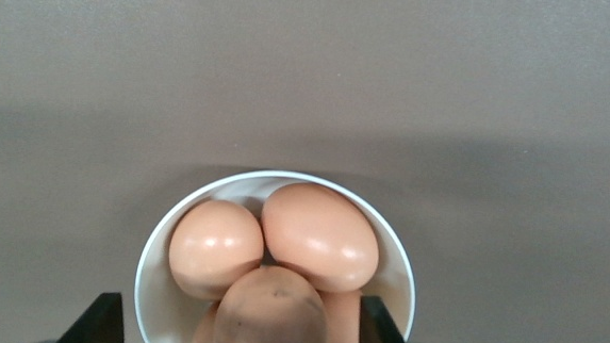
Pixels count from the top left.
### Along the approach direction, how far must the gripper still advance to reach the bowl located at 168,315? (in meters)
0.023

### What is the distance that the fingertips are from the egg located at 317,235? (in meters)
0.041

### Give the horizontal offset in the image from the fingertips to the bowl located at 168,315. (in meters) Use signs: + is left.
0.036

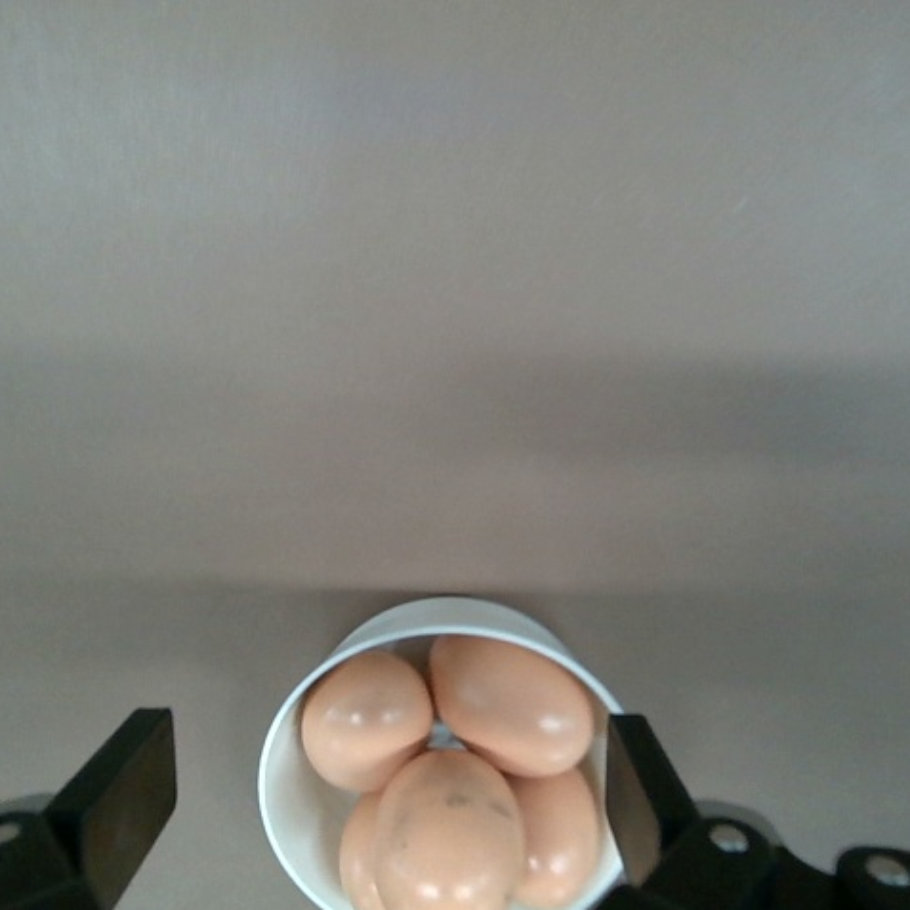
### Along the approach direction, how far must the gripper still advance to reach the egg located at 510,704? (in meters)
0.042

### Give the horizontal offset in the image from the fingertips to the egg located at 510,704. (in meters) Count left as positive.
-0.029

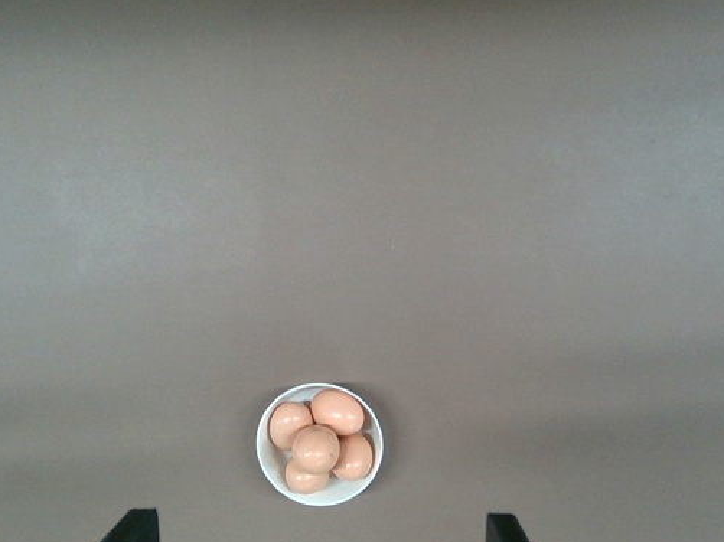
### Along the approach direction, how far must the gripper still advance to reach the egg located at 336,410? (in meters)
0.341

